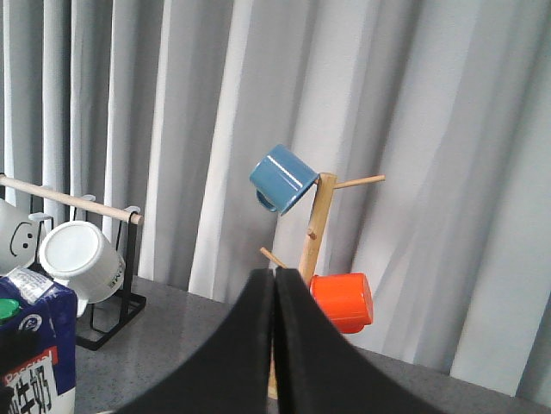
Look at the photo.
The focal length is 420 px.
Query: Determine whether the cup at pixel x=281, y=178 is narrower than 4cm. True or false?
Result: false
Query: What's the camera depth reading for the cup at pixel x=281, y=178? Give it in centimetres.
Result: The cup at pixel x=281, y=178 sits about 53.0cm away.
